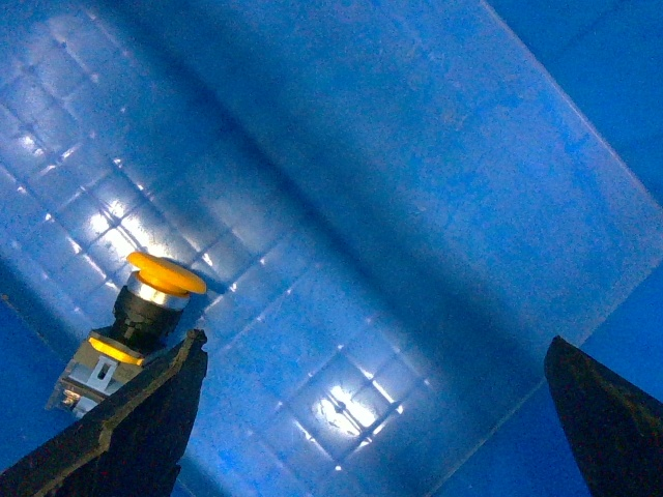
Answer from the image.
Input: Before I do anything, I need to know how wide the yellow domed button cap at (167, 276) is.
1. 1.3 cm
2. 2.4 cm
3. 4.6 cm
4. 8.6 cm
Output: 1
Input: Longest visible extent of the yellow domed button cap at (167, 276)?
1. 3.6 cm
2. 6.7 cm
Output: 1
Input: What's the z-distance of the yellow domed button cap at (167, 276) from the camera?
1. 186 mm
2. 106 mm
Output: 1
